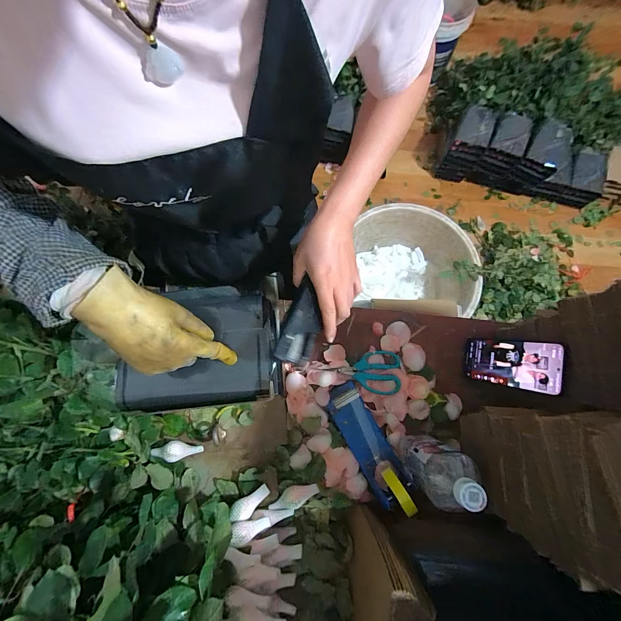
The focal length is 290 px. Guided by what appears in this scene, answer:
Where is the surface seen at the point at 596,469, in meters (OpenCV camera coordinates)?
(0.263, 0.146, 0.269)

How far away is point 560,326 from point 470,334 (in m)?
0.153

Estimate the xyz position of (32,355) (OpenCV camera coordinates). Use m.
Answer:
(-0.419, 0.068, 0.440)

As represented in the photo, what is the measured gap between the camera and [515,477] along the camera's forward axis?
37.6 cm

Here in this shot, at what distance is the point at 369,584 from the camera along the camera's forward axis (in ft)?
1.460

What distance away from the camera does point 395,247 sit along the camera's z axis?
1358mm

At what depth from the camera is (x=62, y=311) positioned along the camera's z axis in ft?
0.975

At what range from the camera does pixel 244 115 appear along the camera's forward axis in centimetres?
20.8

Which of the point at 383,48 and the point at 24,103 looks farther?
the point at 383,48

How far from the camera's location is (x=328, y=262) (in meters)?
0.376

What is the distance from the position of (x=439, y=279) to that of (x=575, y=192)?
0.832 metres

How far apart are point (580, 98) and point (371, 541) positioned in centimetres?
196.4

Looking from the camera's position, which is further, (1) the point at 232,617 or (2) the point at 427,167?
(2) the point at 427,167

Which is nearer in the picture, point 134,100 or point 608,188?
point 134,100

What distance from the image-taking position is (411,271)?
1348 mm

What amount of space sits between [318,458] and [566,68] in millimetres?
2031

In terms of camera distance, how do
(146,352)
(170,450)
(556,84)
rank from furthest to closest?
(556,84) → (170,450) → (146,352)

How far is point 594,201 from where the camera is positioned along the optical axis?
1474 mm

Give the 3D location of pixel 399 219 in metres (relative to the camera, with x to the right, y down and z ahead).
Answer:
(0.365, -0.375, 1.198)

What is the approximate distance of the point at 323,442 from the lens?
0.515m

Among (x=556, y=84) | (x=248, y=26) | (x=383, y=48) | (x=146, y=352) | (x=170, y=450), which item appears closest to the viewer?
(x=248, y=26)

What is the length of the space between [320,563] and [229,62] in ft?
2.078
